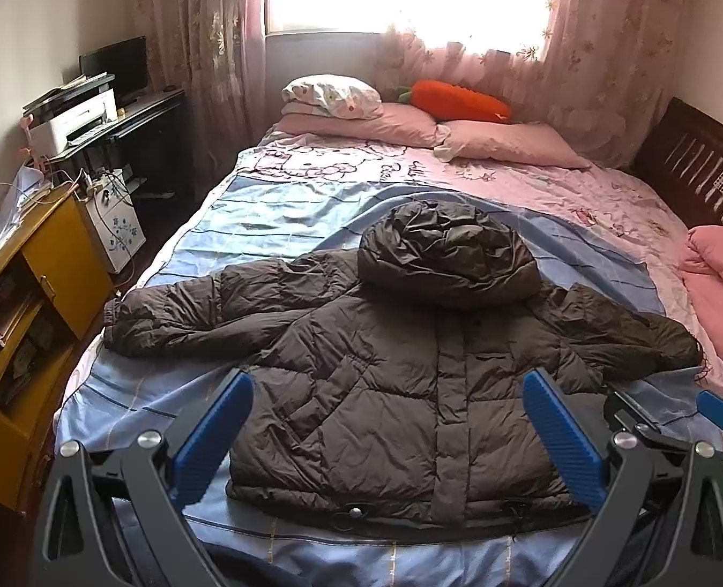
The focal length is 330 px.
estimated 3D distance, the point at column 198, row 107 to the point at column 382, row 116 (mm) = 1045
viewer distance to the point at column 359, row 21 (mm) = 1208
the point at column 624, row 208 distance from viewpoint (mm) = 978
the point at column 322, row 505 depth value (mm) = 348
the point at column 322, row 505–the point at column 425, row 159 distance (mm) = 1134
